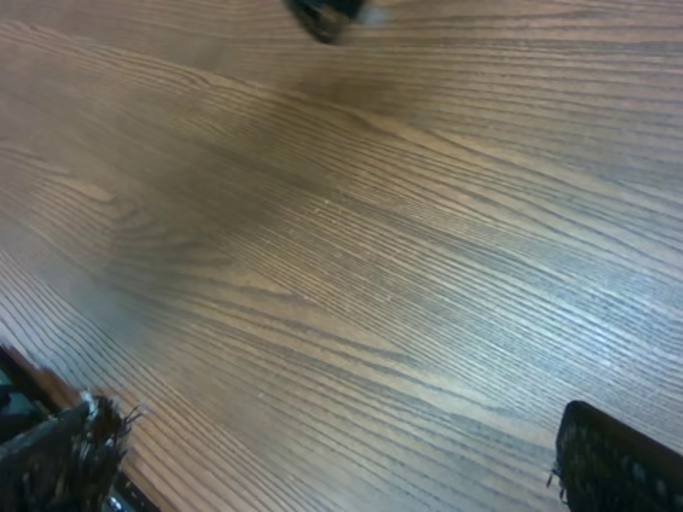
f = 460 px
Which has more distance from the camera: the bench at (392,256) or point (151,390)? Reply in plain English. Of the pair point (151,390) and the bench at (392,256), the one farther out is point (151,390).
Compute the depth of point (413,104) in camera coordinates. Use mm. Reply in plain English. Point (413,104) sits 375mm from the camera.
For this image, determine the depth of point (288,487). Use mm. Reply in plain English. Point (288,487) is at a depth of 337mm.
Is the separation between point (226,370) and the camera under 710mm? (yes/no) Yes.
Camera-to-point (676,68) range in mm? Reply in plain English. The distance from the camera to point (676,68) is 299mm.
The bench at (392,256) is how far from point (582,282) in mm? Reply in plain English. The direct distance between point (582,282) and the bench at (392,256) works out to 130mm.
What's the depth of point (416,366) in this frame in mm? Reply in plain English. The camera sees point (416,366) at a depth of 320mm.
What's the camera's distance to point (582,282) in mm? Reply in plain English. Looking through the camera, point (582,282) is about 290mm away.
